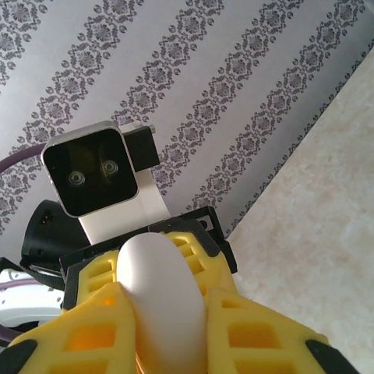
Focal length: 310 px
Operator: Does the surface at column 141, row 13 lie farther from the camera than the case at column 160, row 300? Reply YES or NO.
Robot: YES
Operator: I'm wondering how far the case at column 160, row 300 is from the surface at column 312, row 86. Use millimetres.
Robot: about 785 mm
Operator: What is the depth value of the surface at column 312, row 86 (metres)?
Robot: about 0.747 m
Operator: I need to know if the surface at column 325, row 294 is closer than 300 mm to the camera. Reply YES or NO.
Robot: NO
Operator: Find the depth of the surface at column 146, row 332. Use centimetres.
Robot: about 6.6 cm
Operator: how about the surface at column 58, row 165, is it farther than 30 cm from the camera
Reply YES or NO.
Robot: NO
